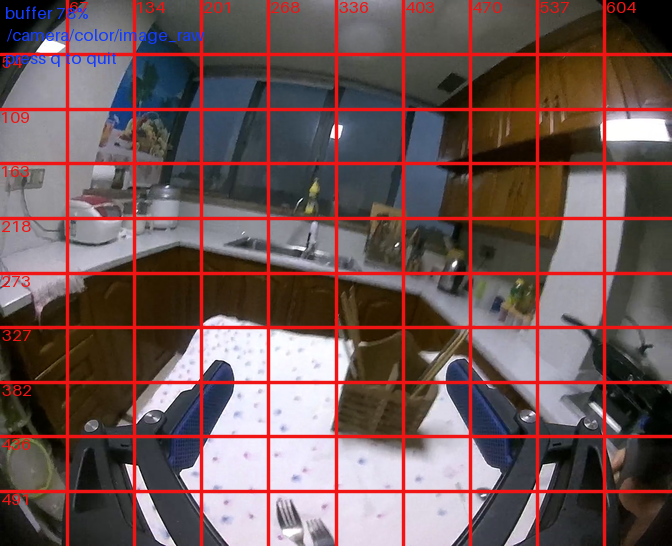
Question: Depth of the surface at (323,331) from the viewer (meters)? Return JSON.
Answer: {"answer_m": 1.51}

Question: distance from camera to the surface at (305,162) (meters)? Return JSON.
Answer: {"answer_m": 2.18}

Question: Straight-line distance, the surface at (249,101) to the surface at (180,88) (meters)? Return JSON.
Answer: {"answer_m": 0.71}

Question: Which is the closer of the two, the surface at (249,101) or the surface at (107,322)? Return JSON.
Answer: {"answer": "surface at (107,322)"}

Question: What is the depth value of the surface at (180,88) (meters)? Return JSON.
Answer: {"answer_m": 1.70}

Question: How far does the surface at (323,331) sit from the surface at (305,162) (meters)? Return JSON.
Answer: {"answer_m": 1.47}

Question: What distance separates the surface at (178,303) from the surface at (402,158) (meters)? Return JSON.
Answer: {"answer_m": 2.15}

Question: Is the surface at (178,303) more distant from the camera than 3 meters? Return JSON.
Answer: {"answer": false}

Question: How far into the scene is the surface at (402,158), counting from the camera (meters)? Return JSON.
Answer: {"answer_m": 2.24}

